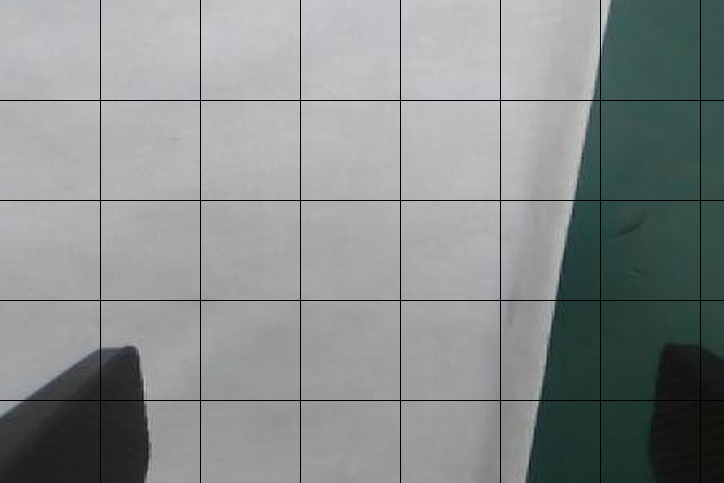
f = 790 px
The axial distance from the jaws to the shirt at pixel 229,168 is 77 millimeters.
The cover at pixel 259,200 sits 82 millimeters from the gripper's fingertips.
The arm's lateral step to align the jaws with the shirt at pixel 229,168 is 39 millimeters to the left.
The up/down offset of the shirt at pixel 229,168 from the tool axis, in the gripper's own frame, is 12 millimeters up.
